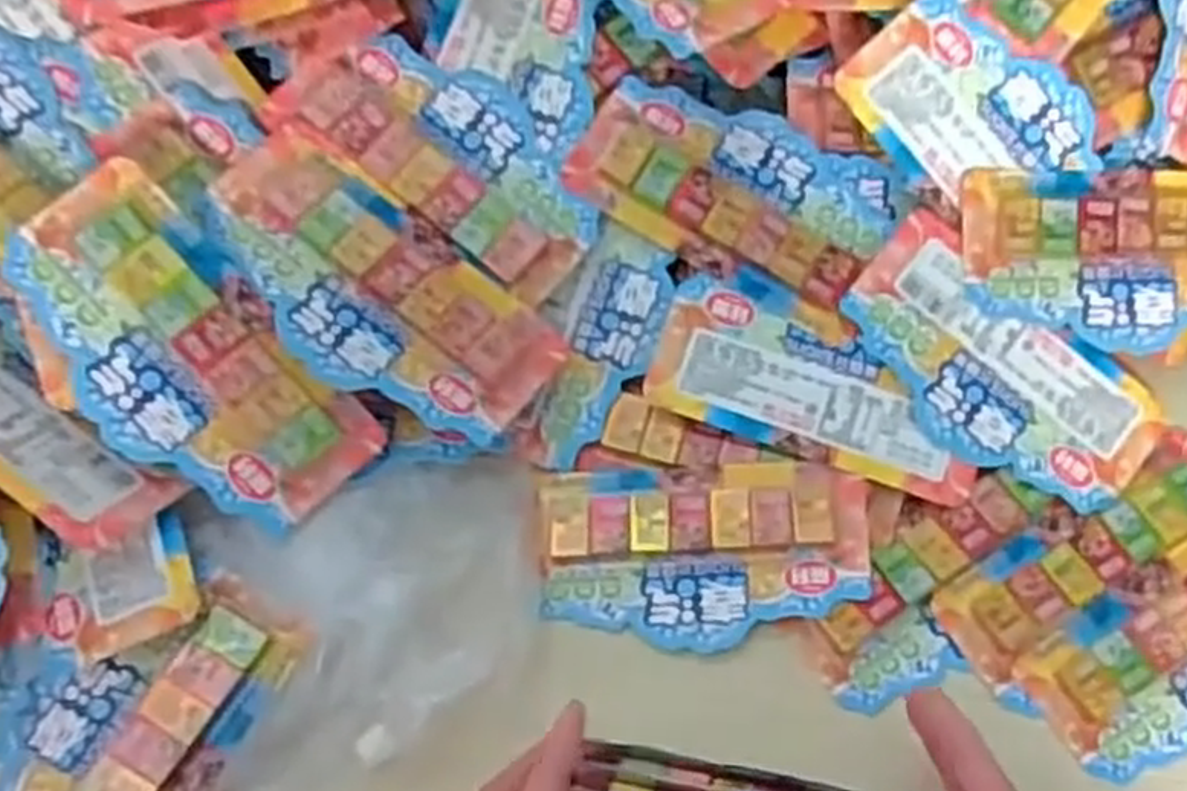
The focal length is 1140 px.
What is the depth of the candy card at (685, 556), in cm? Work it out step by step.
Endpoints: (543, 572), (870, 547)
True size ≈ 13.9 cm
Apparent size = sqrt((870 - 543)^2 + (572 - 547)^2) = 328 px
Depth = focal length * true size / apparent size = 1140 * 13.9 / 328 = 48.3 cm
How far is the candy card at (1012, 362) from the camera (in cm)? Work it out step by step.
Endpoints: (864, 270), (1128, 484)
True size ≈ 14.8 cm
Apparent size = sqrt((1128 - 864)^2 + (484 - 270)^2) = 340 px
Depth = focal length * true size / apparent size = 1140 * 14.8 / 340 = 49.6 cm
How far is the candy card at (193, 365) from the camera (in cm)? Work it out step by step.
Endpoints: (33, 217), (310, 513)
True size ≈ 16.0 cm
Apparent size = sqrt((310 - 33)^2 + (513 - 217)^2) = 405 px
Depth = focal length * true size / apparent size = 1140 * 16.0 / 405 = 45.0 cm
